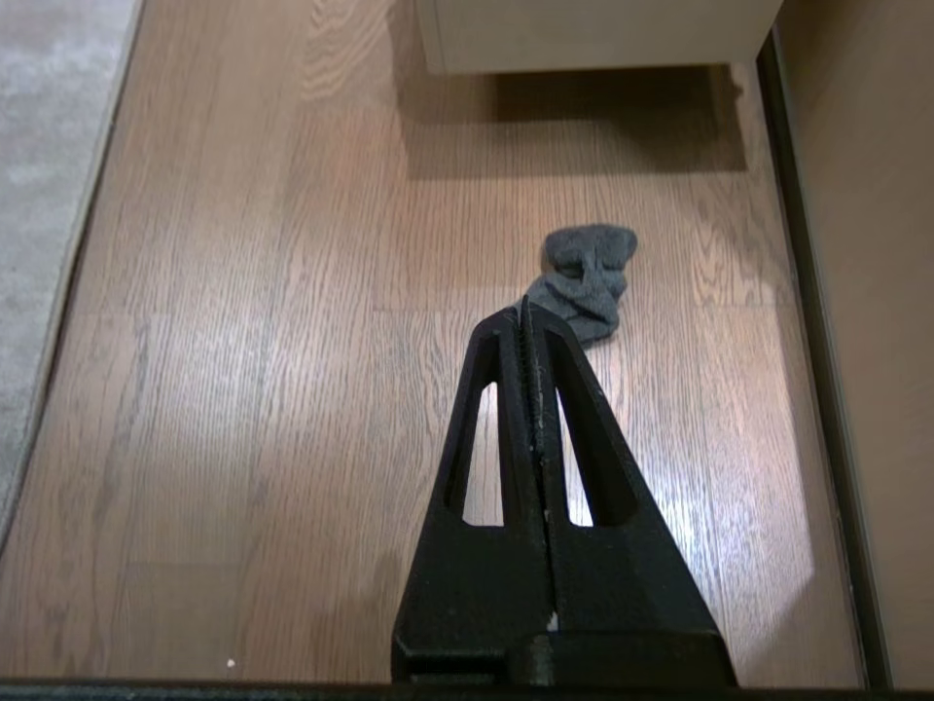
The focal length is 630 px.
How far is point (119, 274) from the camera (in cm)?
80.4
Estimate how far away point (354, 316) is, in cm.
75.9
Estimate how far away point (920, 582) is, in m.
0.516
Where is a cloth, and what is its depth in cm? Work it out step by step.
Position in the image: (584, 277)
Edges: (541, 271), (625, 291)
Apparent size = √((625 - 541)² + (291 - 271)²) = 86 px
Actual size ≈ 10.4 cm
Distance from the camera = focal length · actual size / apparent size = 630 · 10.4 / 86 = 76.2 cm
